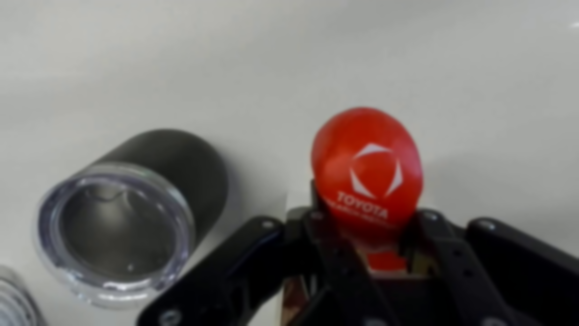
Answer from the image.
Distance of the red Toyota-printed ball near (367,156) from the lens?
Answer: 128 millimetres
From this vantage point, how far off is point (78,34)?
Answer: 260 millimetres
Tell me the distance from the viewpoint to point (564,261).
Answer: 99 millimetres
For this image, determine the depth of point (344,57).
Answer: 259 millimetres
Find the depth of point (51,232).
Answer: 178 millimetres
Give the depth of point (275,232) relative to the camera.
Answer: 116 millimetres
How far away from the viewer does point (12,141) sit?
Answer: 286 millimetres
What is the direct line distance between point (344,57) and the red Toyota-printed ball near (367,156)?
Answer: 154 millimetres
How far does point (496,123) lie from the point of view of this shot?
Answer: 272 millimetres
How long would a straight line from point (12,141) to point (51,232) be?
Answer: 165 millimetres
